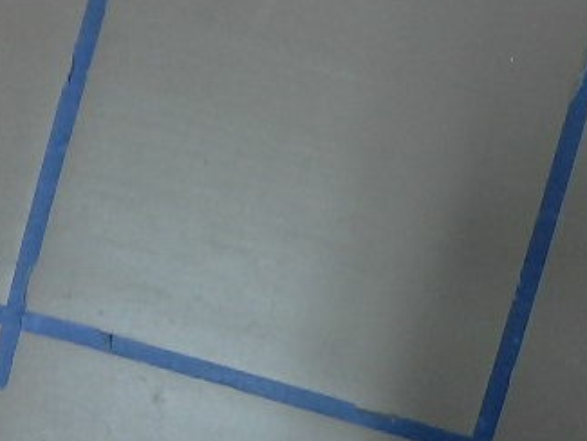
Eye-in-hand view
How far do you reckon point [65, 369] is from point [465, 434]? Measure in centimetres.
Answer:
roughly 20.2 centimetres
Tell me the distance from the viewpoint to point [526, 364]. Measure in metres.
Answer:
Estimated at 0.405 metres.
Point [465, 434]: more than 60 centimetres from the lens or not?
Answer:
Nope
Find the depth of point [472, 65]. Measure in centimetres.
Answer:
The depth is 40.0 centimetres.
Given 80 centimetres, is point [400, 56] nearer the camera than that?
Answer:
Yep
